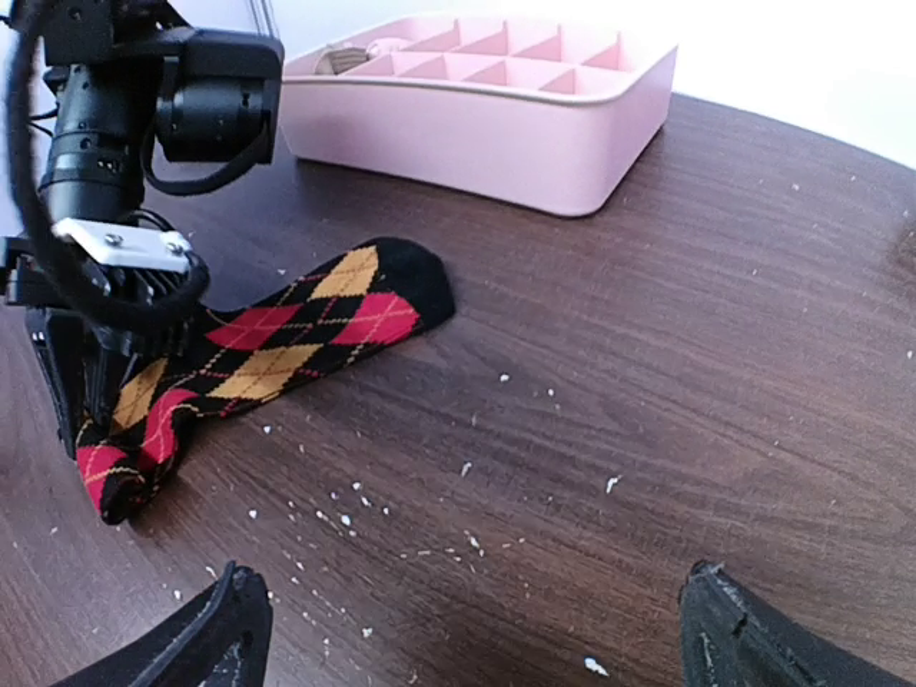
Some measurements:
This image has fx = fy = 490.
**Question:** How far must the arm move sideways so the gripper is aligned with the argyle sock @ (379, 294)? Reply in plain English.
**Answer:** The left/right displacement of the argyle sock relative to the tool tip is 4.5 cm left.

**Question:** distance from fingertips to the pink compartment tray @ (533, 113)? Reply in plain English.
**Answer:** The separation between the fingertips and the pink compartment tray measures 23.6 cm.

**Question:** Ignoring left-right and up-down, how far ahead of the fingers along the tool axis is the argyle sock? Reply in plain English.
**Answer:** The along-axis distance from the fingertips to the argyle sock works out to 16.9 cm.

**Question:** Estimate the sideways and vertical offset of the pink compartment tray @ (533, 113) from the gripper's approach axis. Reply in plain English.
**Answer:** The in-plane displacement from the gripper axis to the pink compartment tray @ (533, 113) amounts to 3.5 cm right and 10.2 cm up.

